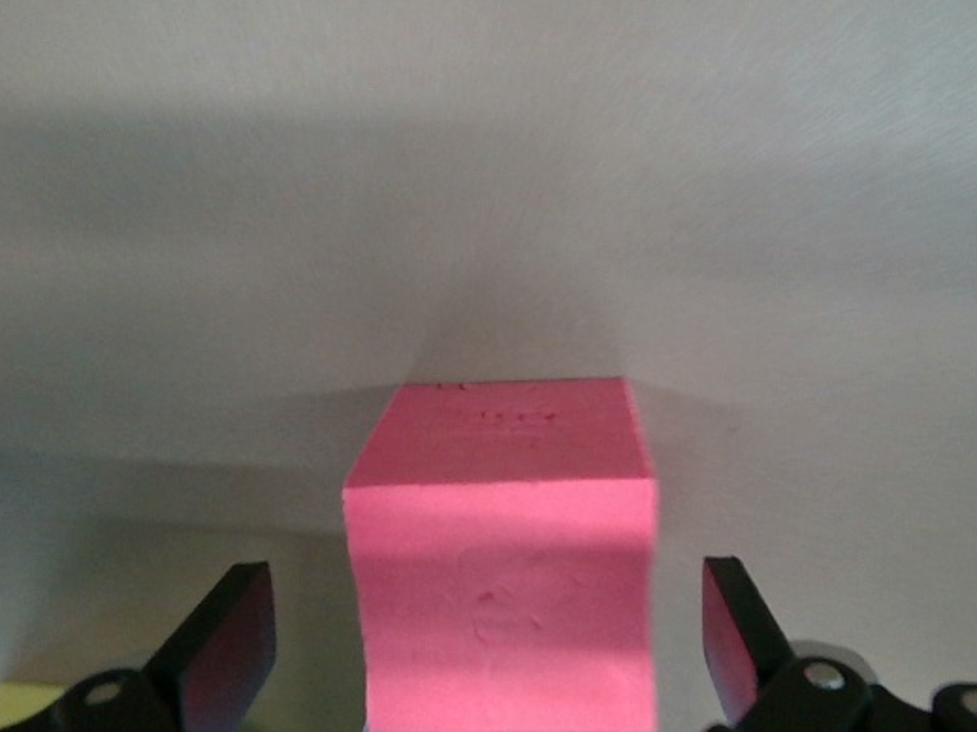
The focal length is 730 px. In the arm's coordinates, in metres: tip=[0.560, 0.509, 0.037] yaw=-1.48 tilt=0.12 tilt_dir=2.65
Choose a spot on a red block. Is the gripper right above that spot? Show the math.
Red block: pixel (501, 559)
Going straight down, the gripper lands at: (489, 572)
Offset right in the image ~ 0.006 m
Offset up in the image ~ 0.018 m
Image right, in the arm's axes = (cos(yaw), sin(yaw)) = (cos(-1.48), sin(-1.48)) = (0.091, -0.996)
Image up, in the arm's axes = (-sin(yaw), cos(yaw)) = (0.996, 0.091)
Move = offset right * image right + offset up * image up = 0.006 * (0.091, -0.996) + 0.018 * (0.996, 0.091) = (0.018, -0.004) m
Target = tip + move = (0.560, 0.509) + (0.018, -0.004) = (0.578, 0.505) m
Length of the move = sqrt(0.018**2 + (-0.004)**2) = 0.018 m
Lined up (within 0.02 m)? 0.018 < 0.02, so yes
